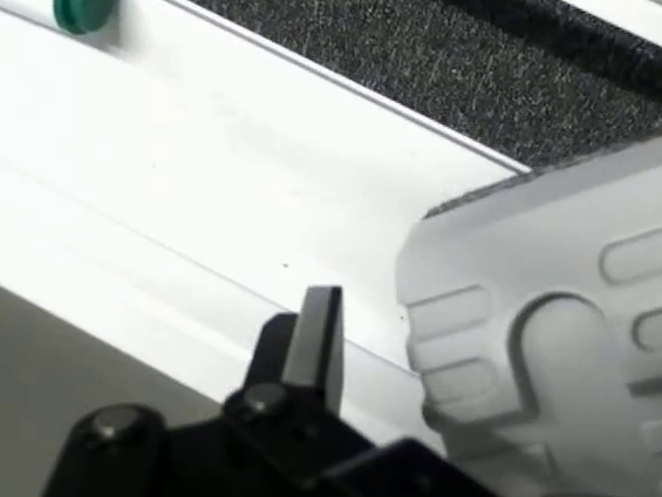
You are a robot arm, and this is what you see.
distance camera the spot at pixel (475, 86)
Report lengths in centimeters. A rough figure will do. I'd say 88 centimeters.
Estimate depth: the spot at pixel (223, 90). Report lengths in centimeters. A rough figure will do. That's 21 centimeters.
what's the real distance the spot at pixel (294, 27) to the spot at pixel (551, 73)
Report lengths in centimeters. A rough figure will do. They're about 29 centimeters apart.
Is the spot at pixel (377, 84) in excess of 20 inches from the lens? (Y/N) Y
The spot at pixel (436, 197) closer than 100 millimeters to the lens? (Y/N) N
